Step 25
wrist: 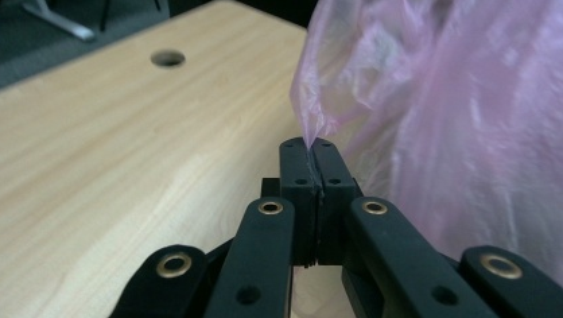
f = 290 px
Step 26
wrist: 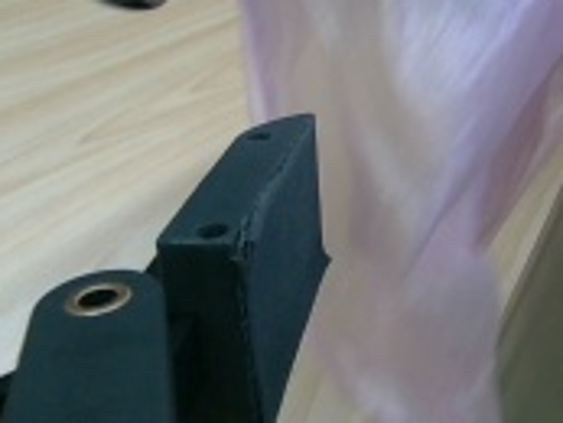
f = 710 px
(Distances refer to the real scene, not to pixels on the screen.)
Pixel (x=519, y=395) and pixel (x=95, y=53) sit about 313 millimetres from each other.
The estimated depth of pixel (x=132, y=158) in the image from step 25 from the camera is 306 millimetres.
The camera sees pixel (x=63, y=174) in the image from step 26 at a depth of 354 millimetres.
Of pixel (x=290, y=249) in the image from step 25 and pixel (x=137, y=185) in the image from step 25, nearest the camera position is pixel (x=290, y=249) in the image from step 25.
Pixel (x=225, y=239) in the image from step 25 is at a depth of 262 millimetres.
